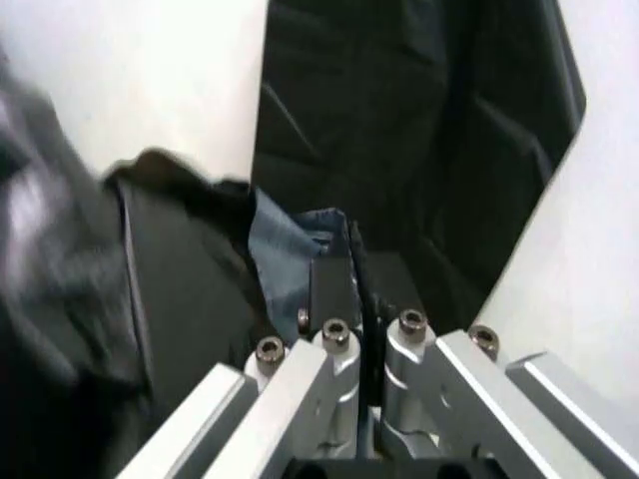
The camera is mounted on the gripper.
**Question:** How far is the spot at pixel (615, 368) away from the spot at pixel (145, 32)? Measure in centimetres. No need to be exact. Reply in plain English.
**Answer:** Straight-line distance, the spot at pixel (615, 368) to the spot at pixel (145, 32): 64 centimetres.

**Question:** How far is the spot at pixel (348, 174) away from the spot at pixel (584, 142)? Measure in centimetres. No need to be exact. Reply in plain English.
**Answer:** Straight-line distance, the spot at pixel (348, 174) to the spot at pixel (584, 142): 21 centimetres.

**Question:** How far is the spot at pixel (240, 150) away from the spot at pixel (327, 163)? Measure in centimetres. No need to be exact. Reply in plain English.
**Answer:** Straight-line distance, the spot at pixel (240, 150) to the spot at pixel (327, 163): 15 centimetres.

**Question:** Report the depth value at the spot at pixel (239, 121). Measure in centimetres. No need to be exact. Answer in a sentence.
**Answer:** In camera coordinates, the spot at pixel (239, 121) has a depth of 43 centimetres.

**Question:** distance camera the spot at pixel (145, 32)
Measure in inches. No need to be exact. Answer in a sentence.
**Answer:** Looking through the camera, the spot at pixel (145, 32) is about 18 inches away.

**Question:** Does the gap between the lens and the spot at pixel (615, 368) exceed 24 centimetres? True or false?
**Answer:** True

